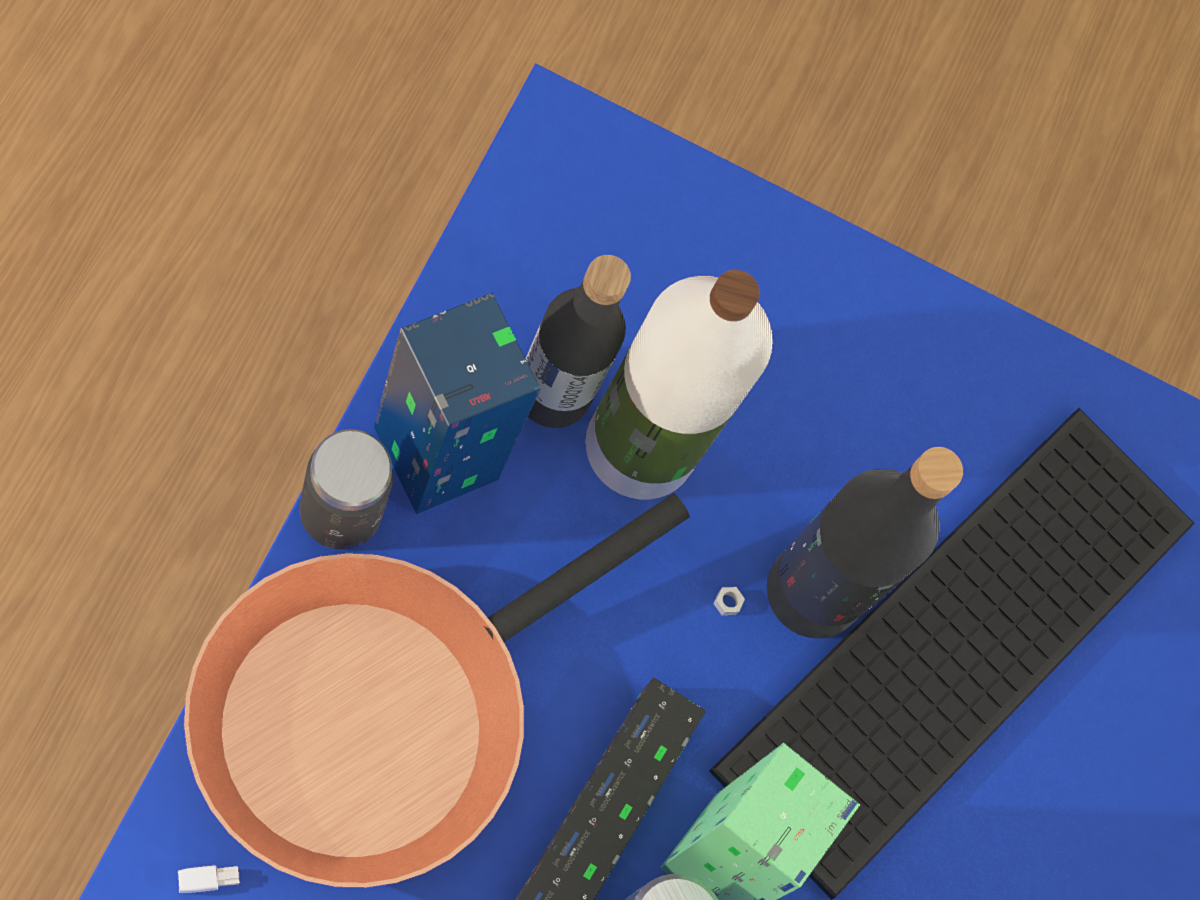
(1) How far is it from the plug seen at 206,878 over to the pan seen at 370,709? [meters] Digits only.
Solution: 0.17
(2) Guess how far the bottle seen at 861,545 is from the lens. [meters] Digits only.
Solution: 1.54
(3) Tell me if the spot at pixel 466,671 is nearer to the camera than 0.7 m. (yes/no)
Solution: No.
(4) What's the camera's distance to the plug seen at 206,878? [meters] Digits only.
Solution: 1.57
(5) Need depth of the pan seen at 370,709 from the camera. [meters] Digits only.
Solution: 1.64
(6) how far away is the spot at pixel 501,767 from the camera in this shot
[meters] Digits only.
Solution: 1.61
